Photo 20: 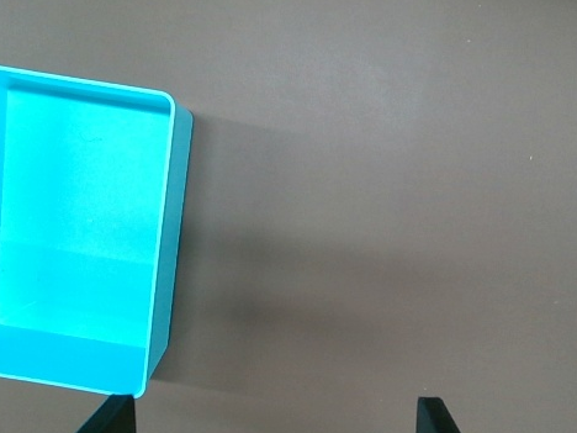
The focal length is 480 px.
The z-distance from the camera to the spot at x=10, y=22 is 556 mm.
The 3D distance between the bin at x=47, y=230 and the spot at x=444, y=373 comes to 516 mm.
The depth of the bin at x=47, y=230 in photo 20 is 587 mm.
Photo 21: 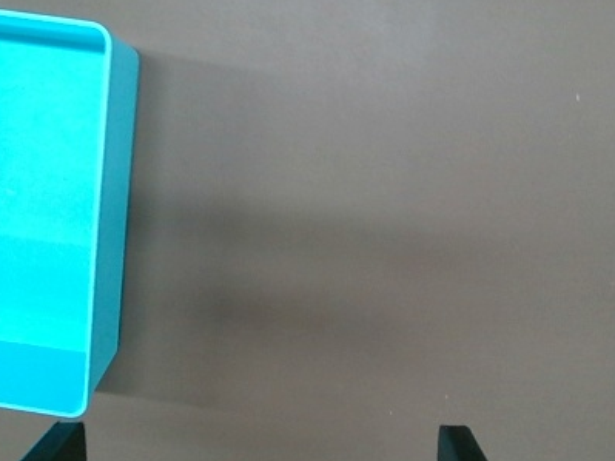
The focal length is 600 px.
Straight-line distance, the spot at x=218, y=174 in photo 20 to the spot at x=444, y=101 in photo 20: 271 mm.
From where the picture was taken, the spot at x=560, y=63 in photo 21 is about 519 mm away.
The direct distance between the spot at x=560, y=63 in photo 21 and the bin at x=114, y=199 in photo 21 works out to 403 mm.
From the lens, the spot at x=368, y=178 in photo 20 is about 551 mm away.
